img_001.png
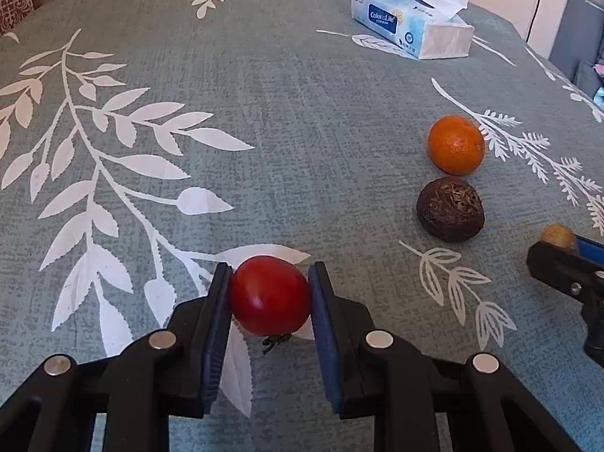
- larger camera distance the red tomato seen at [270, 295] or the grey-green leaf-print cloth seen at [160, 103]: grey-green leaf-print cloth
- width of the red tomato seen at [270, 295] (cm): 2.8
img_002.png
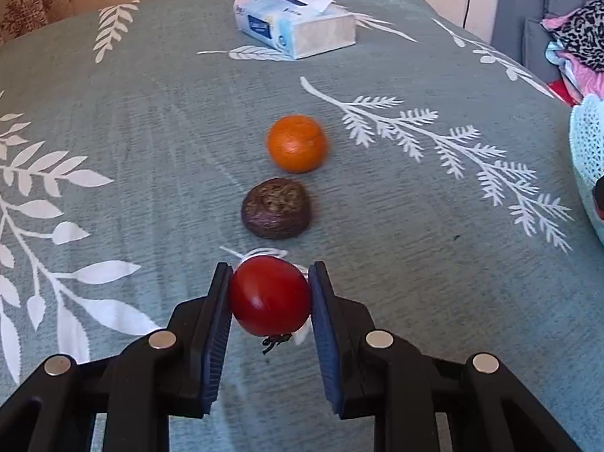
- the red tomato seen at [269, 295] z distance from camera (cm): 10.6
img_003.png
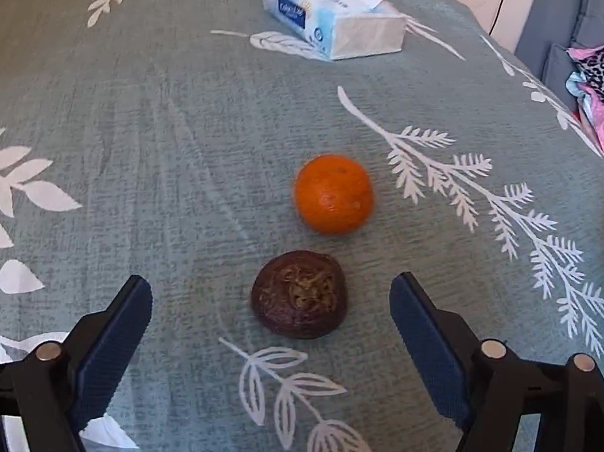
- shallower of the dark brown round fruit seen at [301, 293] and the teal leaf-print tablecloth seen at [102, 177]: dark brown round fruit
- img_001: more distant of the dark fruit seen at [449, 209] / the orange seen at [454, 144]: orange
